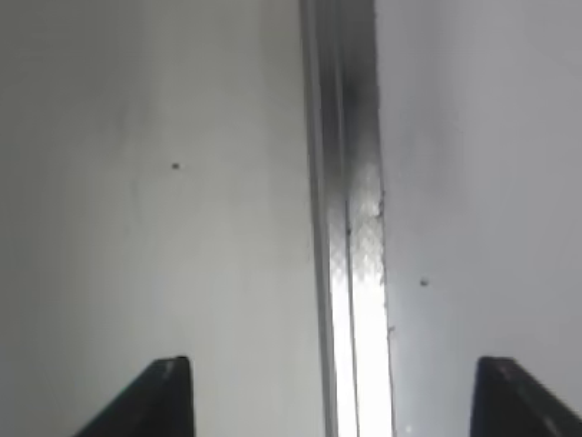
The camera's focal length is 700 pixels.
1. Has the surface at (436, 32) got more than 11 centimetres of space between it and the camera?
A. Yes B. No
A
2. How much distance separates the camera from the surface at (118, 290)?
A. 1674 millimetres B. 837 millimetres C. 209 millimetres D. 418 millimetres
C
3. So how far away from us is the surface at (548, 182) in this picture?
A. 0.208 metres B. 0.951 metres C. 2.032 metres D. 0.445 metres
A
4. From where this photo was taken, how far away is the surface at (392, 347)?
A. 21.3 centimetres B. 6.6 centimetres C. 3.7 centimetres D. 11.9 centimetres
A
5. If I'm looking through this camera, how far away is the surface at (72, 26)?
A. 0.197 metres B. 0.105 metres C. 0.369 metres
A
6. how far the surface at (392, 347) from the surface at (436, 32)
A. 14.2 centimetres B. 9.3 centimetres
B
